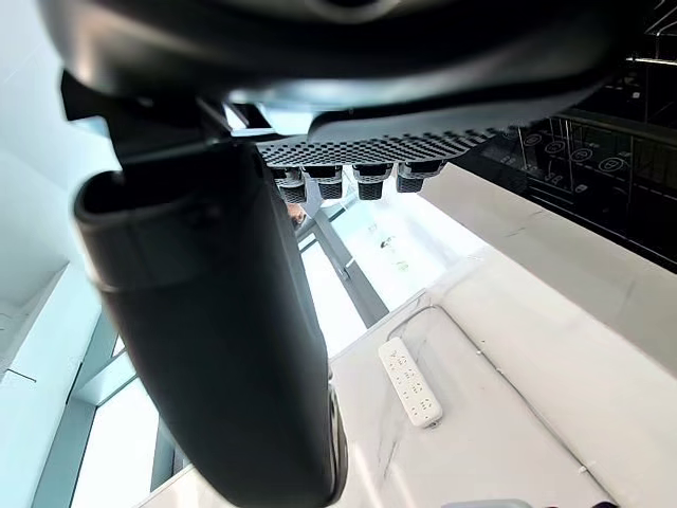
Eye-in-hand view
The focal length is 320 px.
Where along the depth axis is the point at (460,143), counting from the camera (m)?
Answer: 0.075 m
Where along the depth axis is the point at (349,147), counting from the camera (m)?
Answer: 0.080 m
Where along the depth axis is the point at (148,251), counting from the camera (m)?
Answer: 0.044 m
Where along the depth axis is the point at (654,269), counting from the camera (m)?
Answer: 0.148 m
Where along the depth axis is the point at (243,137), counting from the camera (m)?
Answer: 0.071 m
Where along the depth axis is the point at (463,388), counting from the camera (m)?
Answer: 0.689 m
